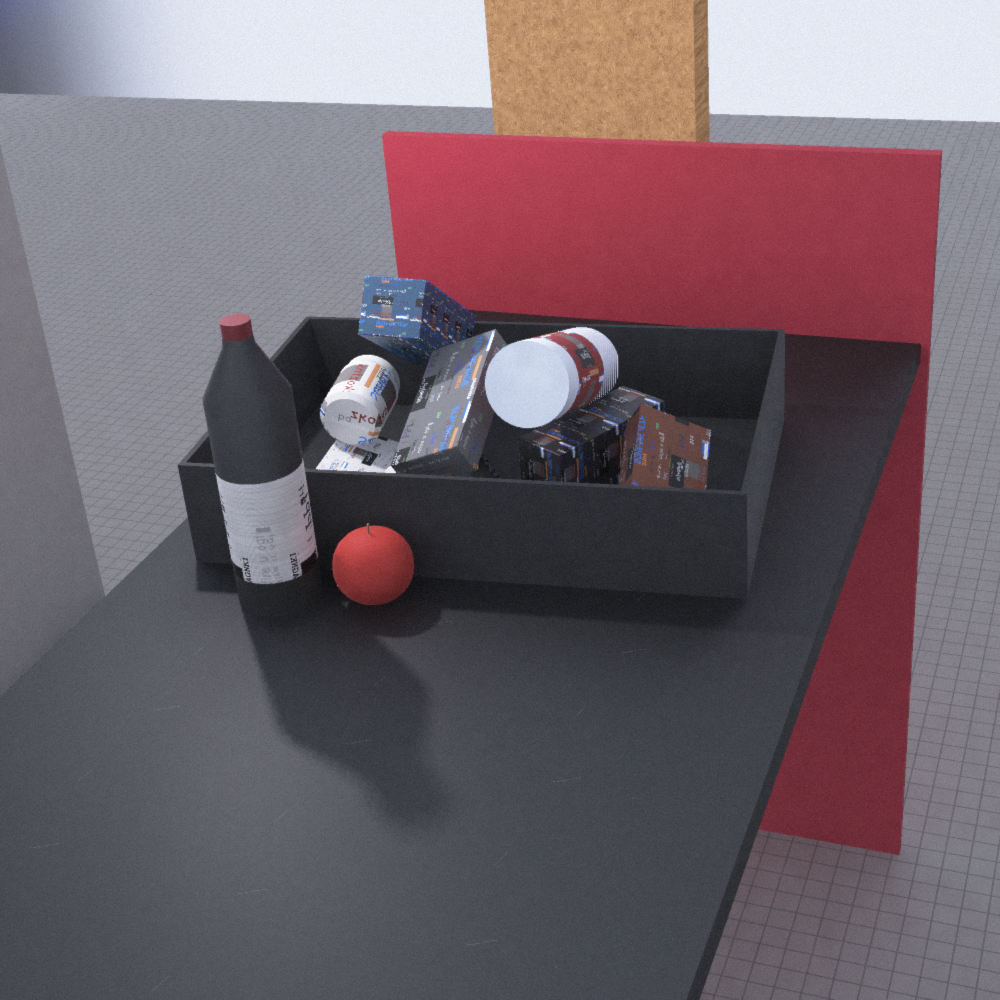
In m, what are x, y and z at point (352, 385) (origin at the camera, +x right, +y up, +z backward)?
(-0.166, 0.129, -1.808)

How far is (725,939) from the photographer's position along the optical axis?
2404 millimetres

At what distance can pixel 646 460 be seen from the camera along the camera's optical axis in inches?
66.06

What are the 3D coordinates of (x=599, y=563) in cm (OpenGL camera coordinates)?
(10.1, -6.5, -163.4)

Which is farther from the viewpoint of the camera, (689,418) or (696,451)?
(689,418)

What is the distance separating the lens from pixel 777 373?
5.965ft

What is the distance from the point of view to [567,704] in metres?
1.48

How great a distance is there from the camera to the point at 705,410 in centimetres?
195.9

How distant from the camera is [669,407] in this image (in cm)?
196.9

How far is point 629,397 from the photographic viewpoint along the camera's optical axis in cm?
182.0

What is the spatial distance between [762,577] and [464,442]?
13.28 inches

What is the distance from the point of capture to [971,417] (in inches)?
149.95

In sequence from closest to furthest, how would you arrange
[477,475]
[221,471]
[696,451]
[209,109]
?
1. [221,471]
2. [696,451]
3. [477,475]
4. [209,109]

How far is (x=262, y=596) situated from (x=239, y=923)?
1.459 feet

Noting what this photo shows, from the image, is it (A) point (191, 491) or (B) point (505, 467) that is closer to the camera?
(A) point (191, 491)

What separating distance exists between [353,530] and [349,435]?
0.20m

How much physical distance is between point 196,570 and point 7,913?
522mm
